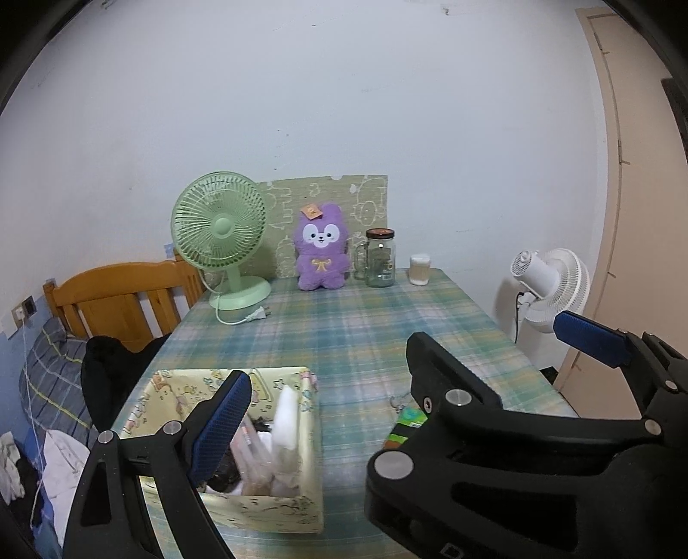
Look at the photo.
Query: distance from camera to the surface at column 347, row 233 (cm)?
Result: 68.3 centimeters
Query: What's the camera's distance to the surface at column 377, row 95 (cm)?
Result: 55.4 centimeters
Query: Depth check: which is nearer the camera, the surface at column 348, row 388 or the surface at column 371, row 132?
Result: The surface at column 348, row 388
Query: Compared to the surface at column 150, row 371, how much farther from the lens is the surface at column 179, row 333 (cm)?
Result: 11.7 centimeters
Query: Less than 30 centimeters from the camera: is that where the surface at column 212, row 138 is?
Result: Nope
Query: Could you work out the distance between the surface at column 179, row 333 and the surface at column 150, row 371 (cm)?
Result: 13.2 centimeters
